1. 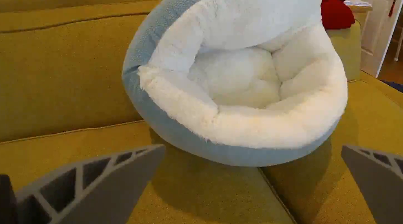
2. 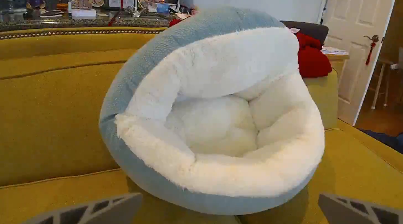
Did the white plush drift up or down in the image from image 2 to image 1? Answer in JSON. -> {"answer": "up"}
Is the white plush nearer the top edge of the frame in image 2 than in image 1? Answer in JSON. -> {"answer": "no"}
